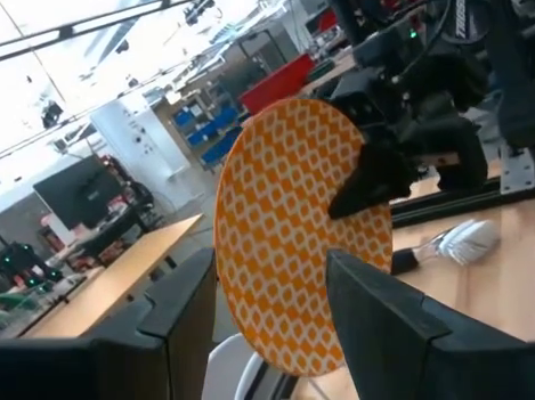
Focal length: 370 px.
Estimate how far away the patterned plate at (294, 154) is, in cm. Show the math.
True size ≈ 20.2 cm
Opposite edges: (302, 99), (302, 375)
Size in pixels = 375 - 99 = 276 px
Depth = focal length * true size / size in pixels = 370 * 20.2 / 276 = 27.1 cm
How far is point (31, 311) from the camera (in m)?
2.218
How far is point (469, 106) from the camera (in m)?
0.407
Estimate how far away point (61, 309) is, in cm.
217.0
